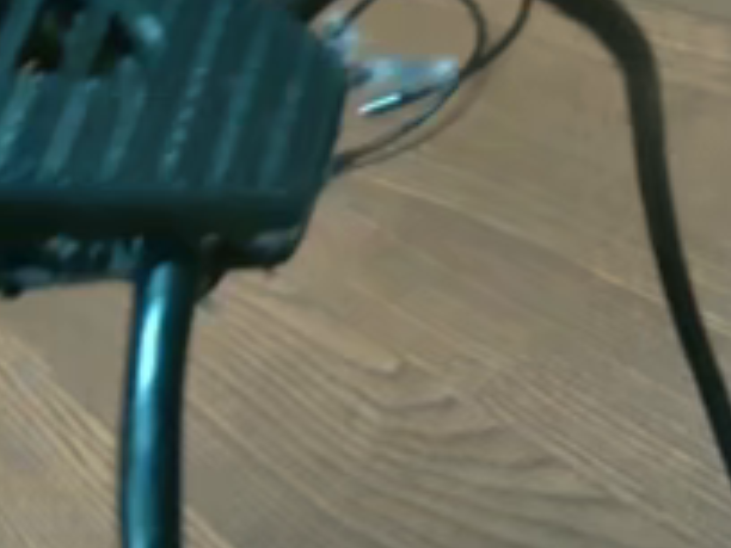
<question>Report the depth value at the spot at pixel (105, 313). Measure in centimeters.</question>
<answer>69.4 centimeters, roughly.</answer>
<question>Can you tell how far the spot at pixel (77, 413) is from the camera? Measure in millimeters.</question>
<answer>652 millimeters.</answer>
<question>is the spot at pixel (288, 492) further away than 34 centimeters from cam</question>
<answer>yes</answer>
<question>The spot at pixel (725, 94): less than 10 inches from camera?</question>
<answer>no</answer>
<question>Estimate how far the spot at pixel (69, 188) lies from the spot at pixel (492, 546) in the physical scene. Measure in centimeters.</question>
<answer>I get 44.6 centimeters.</answer>
